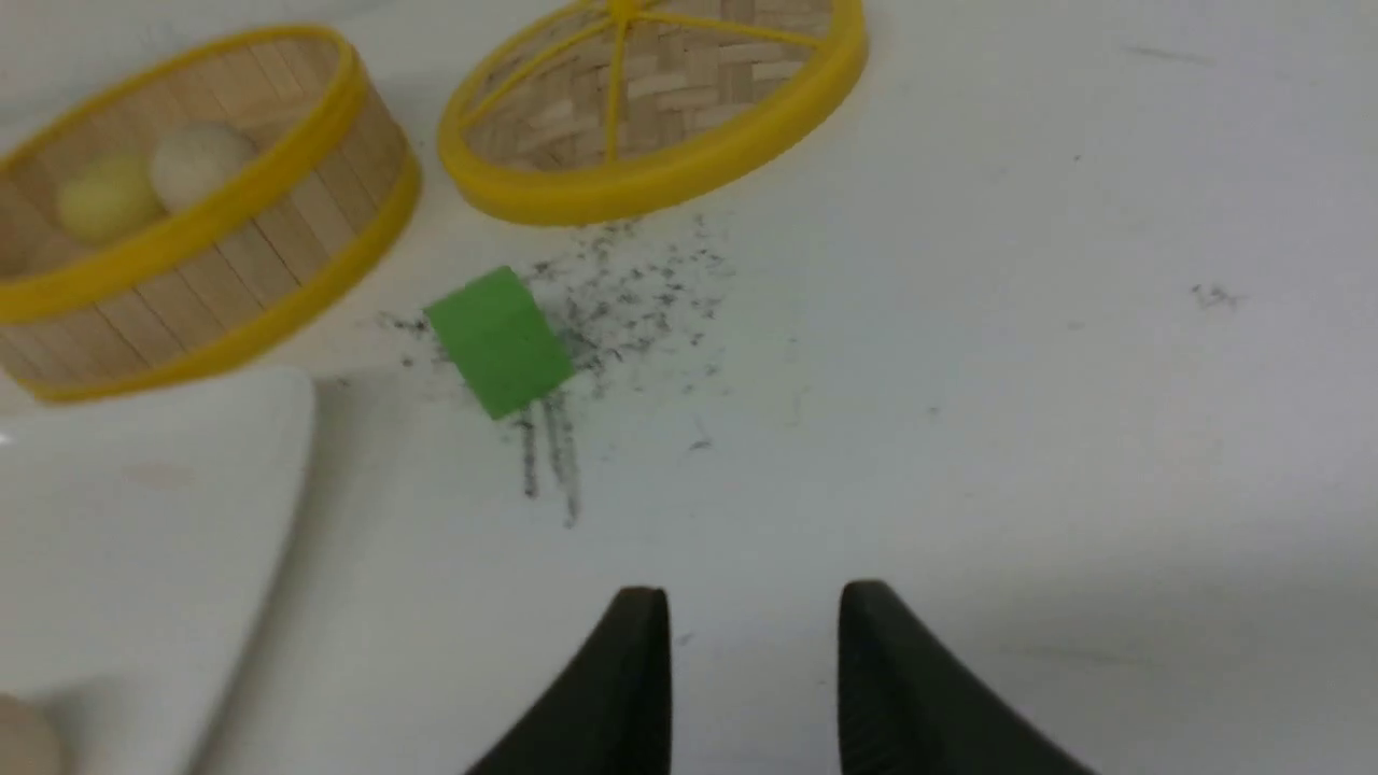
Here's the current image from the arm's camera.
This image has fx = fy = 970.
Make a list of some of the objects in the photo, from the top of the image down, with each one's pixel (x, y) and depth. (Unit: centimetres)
yellow woven steamer lid: [595, 110], 44.8 cm
beige round object: [196, 160], 46.2 cm
yellow-green round object: [113, 197], 47.3 cm
bamboo steamer basket: [205, 290], 41.5 cm
green block: [495, 333], 33.7 cm
white tray: [143, 539], 36.0 cm

